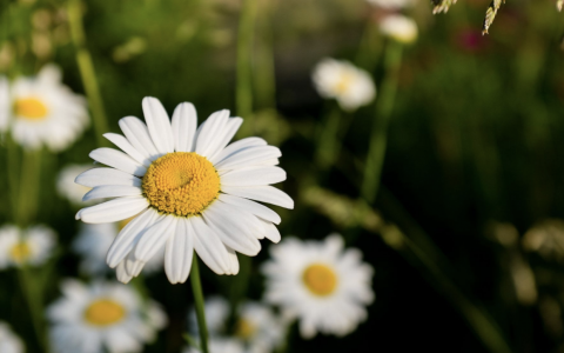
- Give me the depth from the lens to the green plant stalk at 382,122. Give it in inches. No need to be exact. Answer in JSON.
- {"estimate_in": 13}
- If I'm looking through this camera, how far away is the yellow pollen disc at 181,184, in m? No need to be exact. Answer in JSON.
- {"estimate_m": 0.17}
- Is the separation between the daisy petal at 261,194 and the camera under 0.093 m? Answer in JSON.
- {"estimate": false}
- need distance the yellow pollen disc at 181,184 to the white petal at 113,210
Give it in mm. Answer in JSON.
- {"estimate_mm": 16}
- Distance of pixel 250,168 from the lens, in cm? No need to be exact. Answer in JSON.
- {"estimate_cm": 18}
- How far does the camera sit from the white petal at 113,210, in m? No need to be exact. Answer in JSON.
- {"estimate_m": 0.16}
